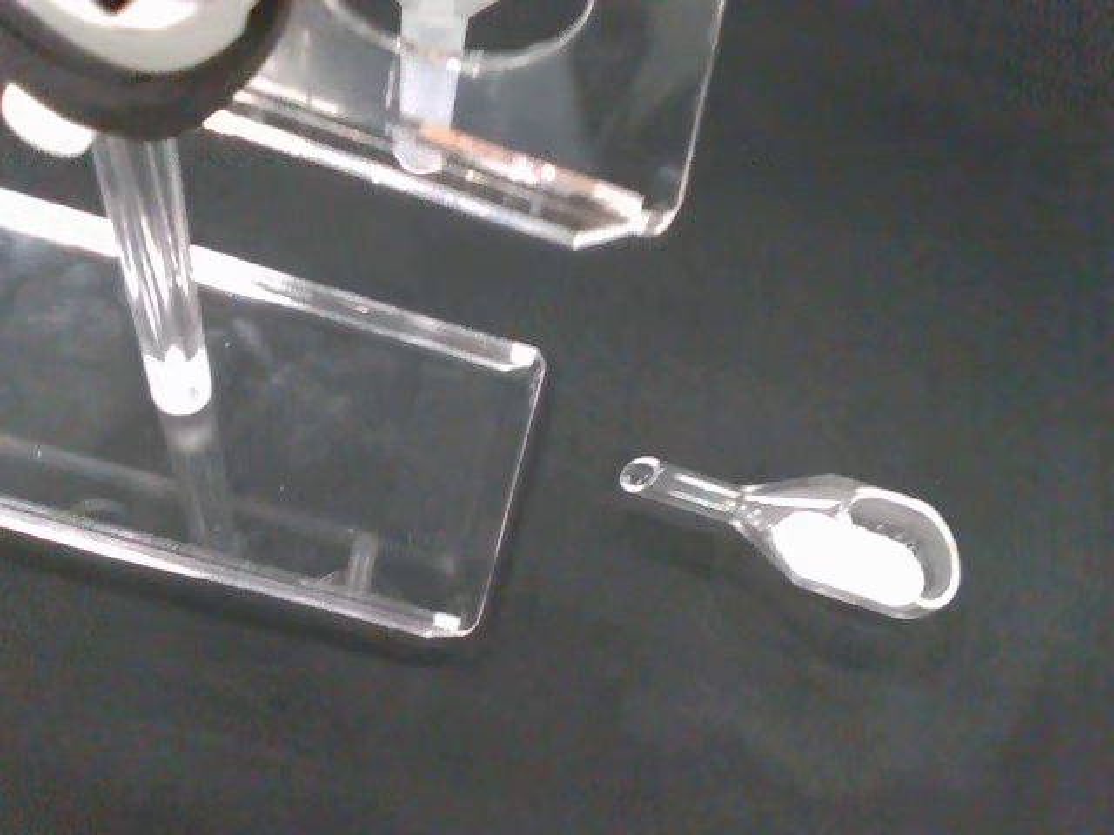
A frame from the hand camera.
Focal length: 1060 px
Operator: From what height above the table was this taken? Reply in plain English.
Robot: The lens's height over the table is 29.3 cm.
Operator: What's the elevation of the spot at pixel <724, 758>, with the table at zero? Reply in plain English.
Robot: Measured up from the table, the spot at pixel <724, 758> is at 0.0 cm.
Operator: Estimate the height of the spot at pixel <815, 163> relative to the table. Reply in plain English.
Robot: The spot at pixel <815, 163> is 0.0 cm above the table.
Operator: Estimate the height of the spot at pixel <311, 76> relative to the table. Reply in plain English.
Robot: The spot at pixel <311, 76> is 17.8 cm above the table.
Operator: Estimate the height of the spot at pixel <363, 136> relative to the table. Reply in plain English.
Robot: The spot at pixel <363, 136> is 17.6 cm above the table.
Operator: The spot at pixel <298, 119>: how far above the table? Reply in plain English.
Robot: Measured up from the table, the spot at pixel <298, 119> is at 17.5 cm.
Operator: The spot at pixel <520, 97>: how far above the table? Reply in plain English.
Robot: Relative to the table, the height of the spot at pixel <520, 97> is 18.0 cm.
